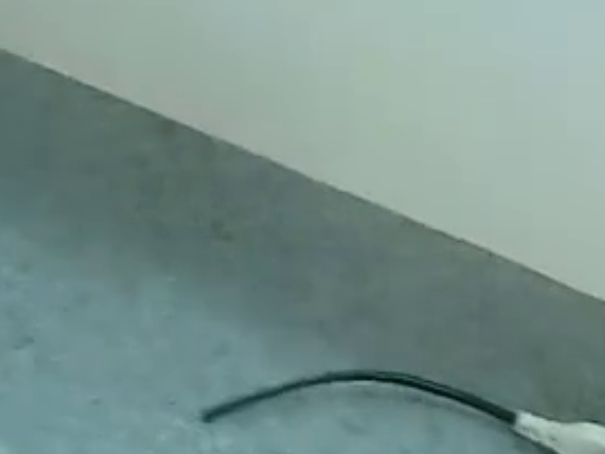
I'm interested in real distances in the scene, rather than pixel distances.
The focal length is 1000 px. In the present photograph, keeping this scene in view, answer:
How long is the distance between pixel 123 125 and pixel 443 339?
18.3cm

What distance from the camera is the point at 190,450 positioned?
1.155ft

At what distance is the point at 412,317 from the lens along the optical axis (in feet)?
1.389

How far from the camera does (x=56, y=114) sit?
1.562 feet

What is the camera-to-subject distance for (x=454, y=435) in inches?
14.98

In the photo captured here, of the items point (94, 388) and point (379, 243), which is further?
point (379, 243)

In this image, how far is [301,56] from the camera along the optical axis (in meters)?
0.456

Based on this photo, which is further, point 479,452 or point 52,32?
point 52,32

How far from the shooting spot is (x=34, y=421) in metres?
0.349

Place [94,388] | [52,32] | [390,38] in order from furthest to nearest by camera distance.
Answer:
[52,32] → [390,38] → [94,388]

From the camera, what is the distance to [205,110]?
491mm

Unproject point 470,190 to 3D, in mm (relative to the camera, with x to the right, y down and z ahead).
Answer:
(76, -16, 456)

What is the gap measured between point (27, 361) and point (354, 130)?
7.23 inches

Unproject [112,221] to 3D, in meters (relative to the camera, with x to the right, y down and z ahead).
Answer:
(-0.081, -0.002, 0.431)

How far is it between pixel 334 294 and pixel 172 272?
0.069 m

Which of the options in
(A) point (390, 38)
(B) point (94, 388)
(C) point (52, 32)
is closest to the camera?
(B) point (94, 388)

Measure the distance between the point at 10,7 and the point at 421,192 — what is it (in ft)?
0.732

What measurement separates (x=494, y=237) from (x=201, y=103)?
154 millimetres

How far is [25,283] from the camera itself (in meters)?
0.395

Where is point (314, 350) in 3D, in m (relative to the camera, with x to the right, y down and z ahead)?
(0.005, 0.049, 0.398)

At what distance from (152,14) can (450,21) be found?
0.143m

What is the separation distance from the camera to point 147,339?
38.7 centimetres
